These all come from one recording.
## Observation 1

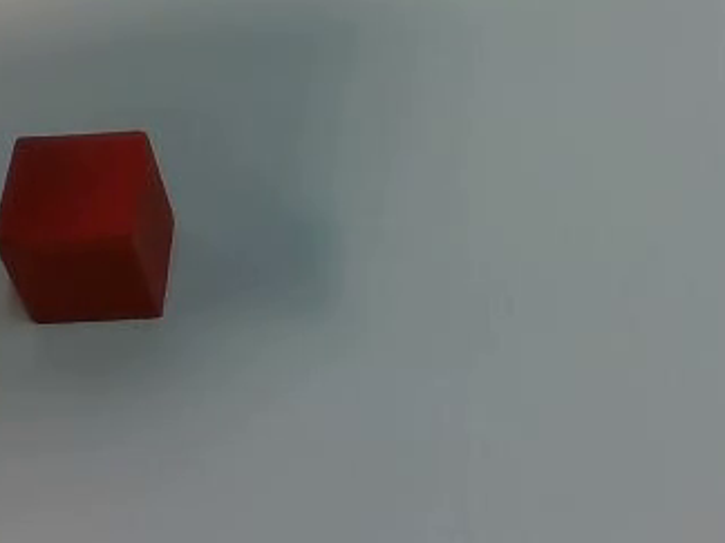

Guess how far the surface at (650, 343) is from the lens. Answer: Roughly 47.2 cm.
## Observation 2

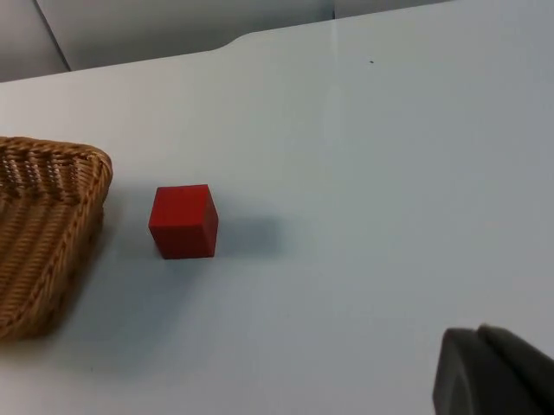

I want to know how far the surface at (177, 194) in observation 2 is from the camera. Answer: That's 48.7 cm.
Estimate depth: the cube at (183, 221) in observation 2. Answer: That's 46.3 cm.
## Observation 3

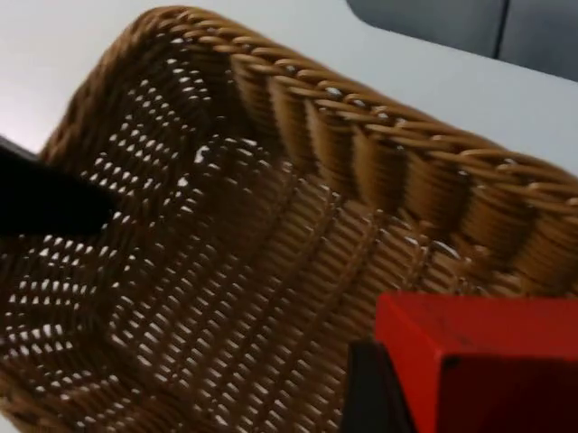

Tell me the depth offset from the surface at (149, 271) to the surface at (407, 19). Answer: The surface at (407, 19) is 14.0 cm farther back.
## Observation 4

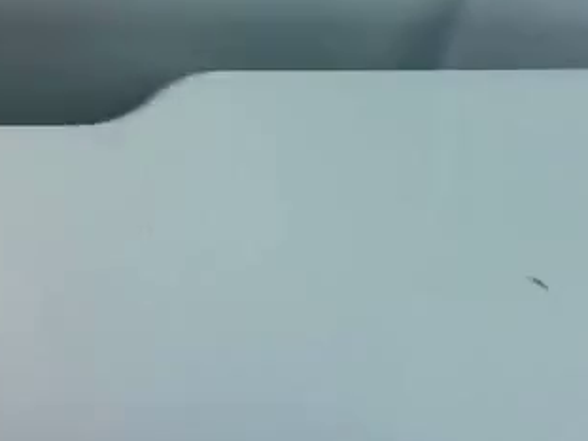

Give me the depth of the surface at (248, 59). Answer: I'd estimate 61.4 cm.
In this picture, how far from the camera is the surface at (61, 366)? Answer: Roughly 50.1 cm from the viewpoint.
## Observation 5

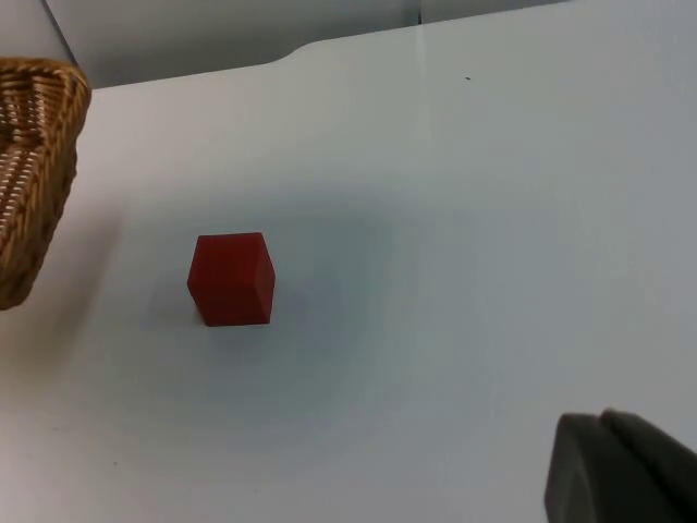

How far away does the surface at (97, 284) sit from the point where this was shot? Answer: Close to 55.3 cm.
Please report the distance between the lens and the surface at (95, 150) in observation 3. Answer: 29.5 cm or so.
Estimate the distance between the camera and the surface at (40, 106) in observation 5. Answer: The surface at (40, 106) in observation 5 sits about 45.2 cm away.
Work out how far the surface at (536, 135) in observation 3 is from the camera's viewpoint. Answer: Maybe 43.1 cm.
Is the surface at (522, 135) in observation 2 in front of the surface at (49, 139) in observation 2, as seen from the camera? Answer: yes
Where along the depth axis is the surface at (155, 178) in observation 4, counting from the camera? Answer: 54.7 cm or so.
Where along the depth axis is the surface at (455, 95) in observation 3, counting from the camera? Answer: Maybe 45.7 cm.
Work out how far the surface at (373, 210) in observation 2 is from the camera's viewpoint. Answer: The depth is 51.5 cm.
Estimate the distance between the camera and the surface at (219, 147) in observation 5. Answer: About 65.3 cm from the camera.
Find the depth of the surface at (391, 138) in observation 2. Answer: Estimated at 57.7 cm.
